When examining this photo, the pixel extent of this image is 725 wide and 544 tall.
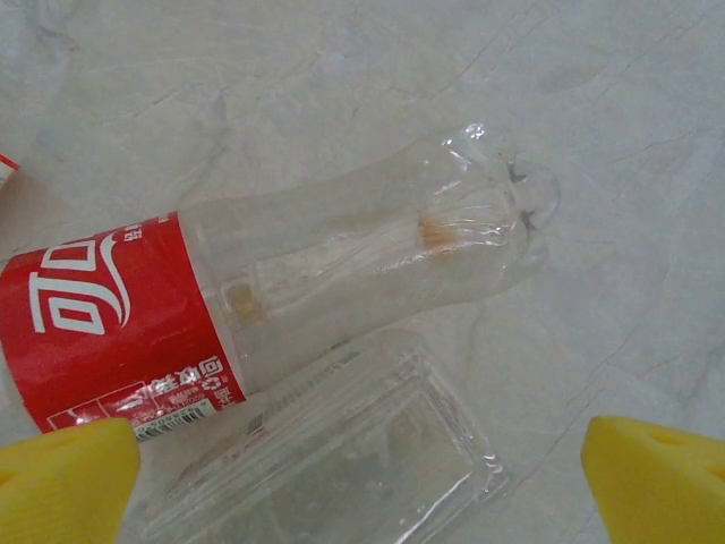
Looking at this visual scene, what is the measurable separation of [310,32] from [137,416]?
0.568 ft

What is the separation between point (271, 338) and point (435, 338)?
80mm

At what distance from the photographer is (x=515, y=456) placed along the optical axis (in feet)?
0.603

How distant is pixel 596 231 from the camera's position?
212mm

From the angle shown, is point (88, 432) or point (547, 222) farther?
point (547, 222)

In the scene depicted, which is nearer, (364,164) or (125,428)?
(125,428)

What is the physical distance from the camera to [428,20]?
214 millimetres

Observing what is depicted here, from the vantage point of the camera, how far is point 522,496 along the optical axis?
18.1cm

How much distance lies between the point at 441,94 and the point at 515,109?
39mm

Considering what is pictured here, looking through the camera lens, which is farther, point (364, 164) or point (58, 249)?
point (364, 164)

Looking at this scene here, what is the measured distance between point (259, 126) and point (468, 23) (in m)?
0.119

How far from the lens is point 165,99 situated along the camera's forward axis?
0.593ft

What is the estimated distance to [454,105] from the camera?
208mm

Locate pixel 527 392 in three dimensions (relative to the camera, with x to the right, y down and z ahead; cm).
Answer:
(7.4, 5.1, 19.0)

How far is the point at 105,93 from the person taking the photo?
17.6 centimetres

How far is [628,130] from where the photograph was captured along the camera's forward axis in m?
0.227

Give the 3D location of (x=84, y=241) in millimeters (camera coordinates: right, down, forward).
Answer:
(-73, -8, 118)

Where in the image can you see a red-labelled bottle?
[340,266]
